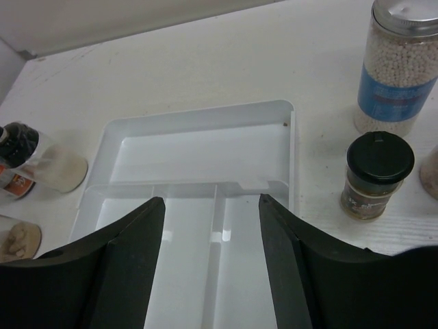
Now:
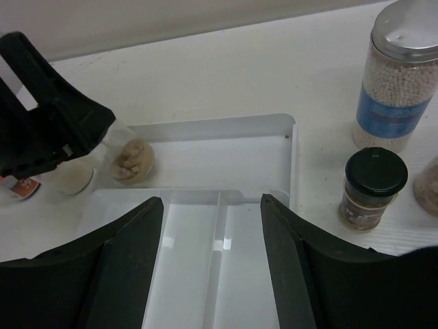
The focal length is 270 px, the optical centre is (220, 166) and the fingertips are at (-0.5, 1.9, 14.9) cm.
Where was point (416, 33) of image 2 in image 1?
[422, 4]
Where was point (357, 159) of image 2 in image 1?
[359, 145]
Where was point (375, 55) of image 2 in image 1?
[377, 31]
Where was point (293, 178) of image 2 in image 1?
[293, 168]
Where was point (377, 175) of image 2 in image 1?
[381, 161]
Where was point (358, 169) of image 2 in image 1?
[360, 156]
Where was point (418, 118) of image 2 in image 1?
[424, 99]
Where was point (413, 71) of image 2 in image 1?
[419, 47]
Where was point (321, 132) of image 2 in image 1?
[321, 118]
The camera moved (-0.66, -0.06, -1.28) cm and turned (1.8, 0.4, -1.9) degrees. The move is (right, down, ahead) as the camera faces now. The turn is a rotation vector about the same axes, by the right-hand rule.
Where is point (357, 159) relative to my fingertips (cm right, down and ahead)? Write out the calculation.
Match in image 1: (359, 145)
Lens distortion: small
Corrected for the turn = (359, 145) rotated by (-1.8, -0.4, 1.9) degrees = (357, 158)
Parallax in y = 158 − 159 = -1 px, too small to triangulate
Depth by eye ≈ 20.6 cm
Right of the camera ≈ 10.6 cm
Down from the camera ≈ -0.6 cm
From the fingertips = (right, down, depth) − fingertips = (10.6, -0.6, 20.6) − (-0.5, 1.9, 14.9) = (11.1, -2.5, 5.7) cm
Would the fingertips close on that exact spot? no
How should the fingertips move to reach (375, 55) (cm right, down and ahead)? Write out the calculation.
Match in image 1: (377, 31)
Lens distortion: small
Corrected for the turn = (377, 31) rotated by (-1.8, -0.4, 1.9) degrees = (376, 47)
Parallax in y = 47 − 55 = -8 px, too small to triangulate
Depth by eye ≈ 21.0 cm
Right of the camera ≈ 12.2 cm
Down from the camera ≈ -8.8 cm
From the fingertips = (right, down, depth) − fingertips = (12.2, -8.8, 21.0) − (-0.5, 1.9, 14.9) = (12.7, -10.7, 6.1) cm
Would the fingertips close on that exact spot? no
